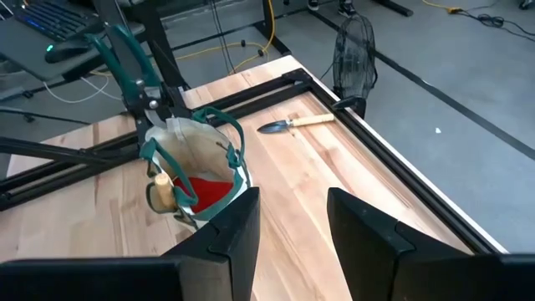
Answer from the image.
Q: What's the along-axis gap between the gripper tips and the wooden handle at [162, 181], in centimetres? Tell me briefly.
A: Approx. 21.3 cm.
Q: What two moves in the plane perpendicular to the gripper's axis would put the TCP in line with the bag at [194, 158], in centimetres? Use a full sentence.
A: It's 15.6 cm to the left and 13.3 cm down in the gripper's frame.
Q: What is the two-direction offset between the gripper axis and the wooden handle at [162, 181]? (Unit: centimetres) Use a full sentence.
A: It's 15.2 cm to the left and 10.2 cm down in the gripper's frame.
